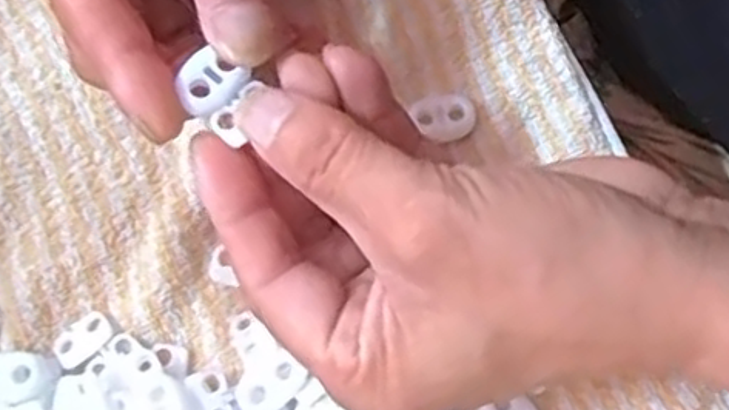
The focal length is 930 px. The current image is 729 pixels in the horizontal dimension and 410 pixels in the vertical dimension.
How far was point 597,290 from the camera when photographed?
208 millimetres

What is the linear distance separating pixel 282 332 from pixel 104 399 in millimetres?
72

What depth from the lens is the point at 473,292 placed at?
212 mm

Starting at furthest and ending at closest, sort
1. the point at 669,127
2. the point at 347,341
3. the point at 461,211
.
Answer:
the point at 669,127, the point at 347,341, the point at 461,211

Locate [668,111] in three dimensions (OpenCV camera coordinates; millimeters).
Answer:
(128, -40, 388)

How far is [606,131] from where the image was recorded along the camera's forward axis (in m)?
0.302

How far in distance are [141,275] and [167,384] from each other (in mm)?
38

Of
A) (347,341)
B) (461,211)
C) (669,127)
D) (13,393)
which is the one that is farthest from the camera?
(669,127)

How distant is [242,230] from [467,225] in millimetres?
63

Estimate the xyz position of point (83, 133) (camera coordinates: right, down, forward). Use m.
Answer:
(-0.091, -0.023, 0.311)

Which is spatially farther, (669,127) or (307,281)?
(669,127)

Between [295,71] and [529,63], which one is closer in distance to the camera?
[295,71]

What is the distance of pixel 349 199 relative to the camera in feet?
0.731

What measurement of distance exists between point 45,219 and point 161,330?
0.053 m

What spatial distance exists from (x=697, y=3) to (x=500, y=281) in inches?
9.18

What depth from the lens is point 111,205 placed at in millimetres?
304

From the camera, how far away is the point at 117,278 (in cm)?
30.0

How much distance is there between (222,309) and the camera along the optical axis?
297 mm

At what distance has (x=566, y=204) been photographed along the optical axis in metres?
0.212

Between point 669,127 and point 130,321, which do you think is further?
point 669,127

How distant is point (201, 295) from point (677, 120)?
0.212 m

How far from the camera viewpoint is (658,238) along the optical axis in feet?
0.689

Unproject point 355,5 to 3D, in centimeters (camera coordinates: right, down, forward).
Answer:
(-0.3, -6.6, 31.2)
